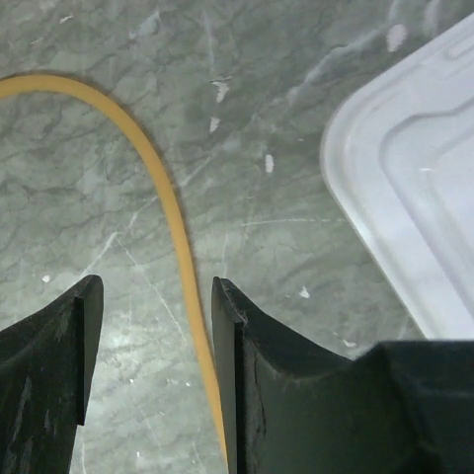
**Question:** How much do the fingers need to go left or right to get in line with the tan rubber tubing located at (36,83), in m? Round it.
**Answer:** I need to move sideways to line up with the tan rubber tubing located at (36,83), and the move is 0.06m to the left.

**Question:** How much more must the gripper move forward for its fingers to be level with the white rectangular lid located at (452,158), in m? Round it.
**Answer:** The approach depth from the fingertips to the white rectangular lid located at (452,158) is about 0.06m.

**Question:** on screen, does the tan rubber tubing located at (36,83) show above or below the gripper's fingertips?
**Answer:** In the shot, the tan rubber tubing located at (36,83) is above the gripper's fingertips.

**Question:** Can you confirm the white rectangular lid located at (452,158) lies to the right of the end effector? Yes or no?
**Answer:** Yes.

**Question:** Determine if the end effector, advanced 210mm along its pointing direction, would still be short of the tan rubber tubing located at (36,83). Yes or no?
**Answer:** No.

